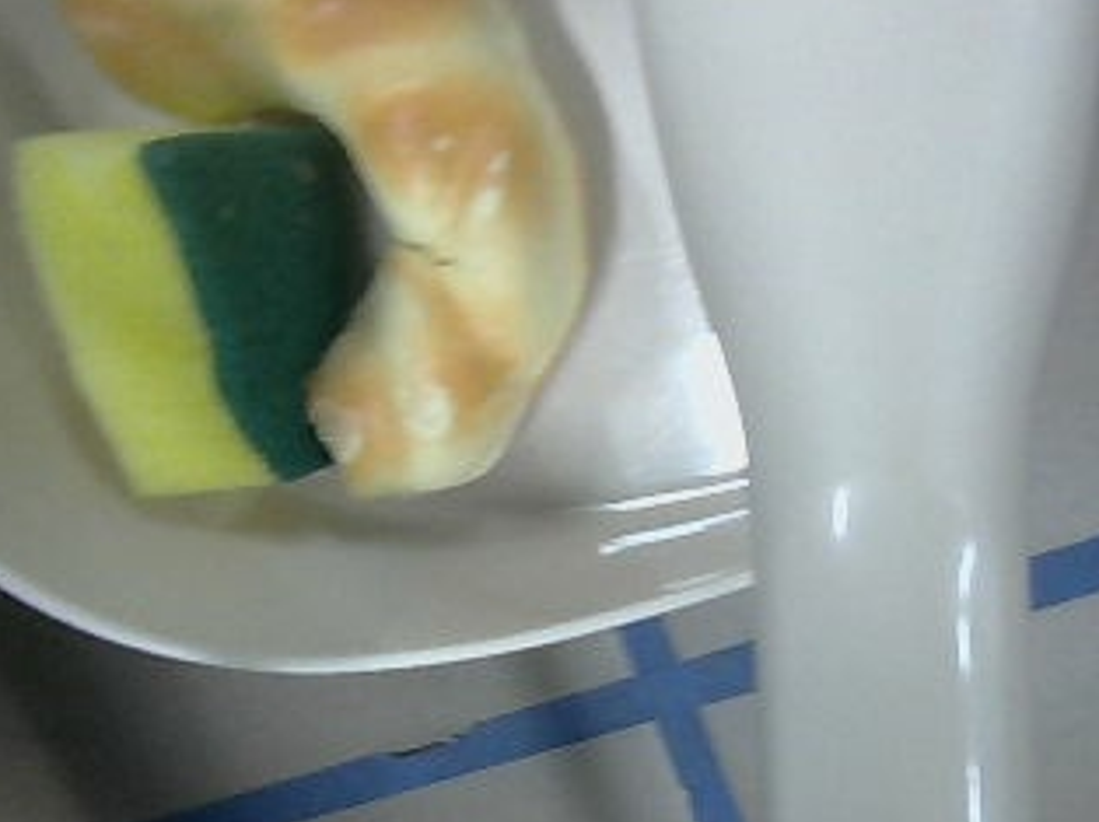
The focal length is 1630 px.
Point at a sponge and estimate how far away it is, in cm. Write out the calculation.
Position in the image: (201, 257)
Edges: (184, 133), (214, 488)
Size in the image = sqrt((214 - 184)^2 + (488 - 133)^2) = 356 px
True size ≈ 5.8 cm
Distance from the camera = focal length * true size / size in the image = 1630 * 5.8 / 356 = 26.6 cm
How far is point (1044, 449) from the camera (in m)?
0.28
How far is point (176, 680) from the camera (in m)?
0.34
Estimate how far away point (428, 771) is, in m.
0.33
